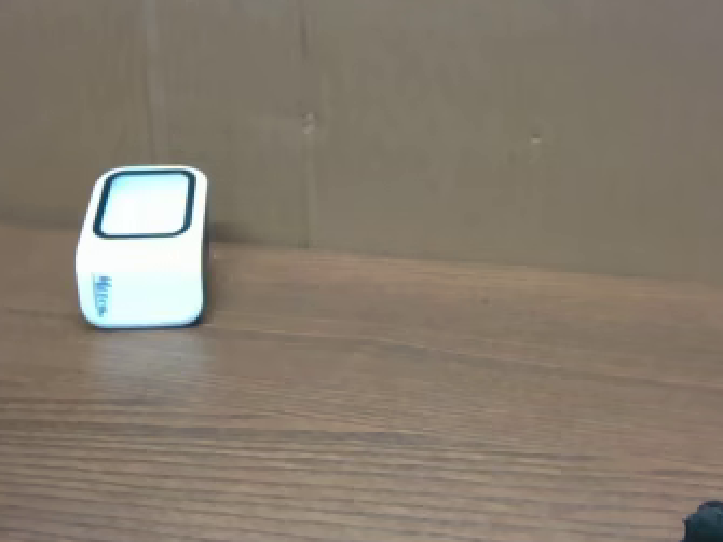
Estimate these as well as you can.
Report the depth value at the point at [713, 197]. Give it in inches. Roughly 22.4 in.
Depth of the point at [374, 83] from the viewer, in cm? Roughly 58.5 cm.
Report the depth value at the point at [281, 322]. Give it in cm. Approximately 52.8 cm.
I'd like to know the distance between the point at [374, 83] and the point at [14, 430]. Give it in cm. I'd say 37.6 cm.
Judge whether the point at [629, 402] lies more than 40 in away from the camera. No.
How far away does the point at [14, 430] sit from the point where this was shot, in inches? It's about 15.9 in away.
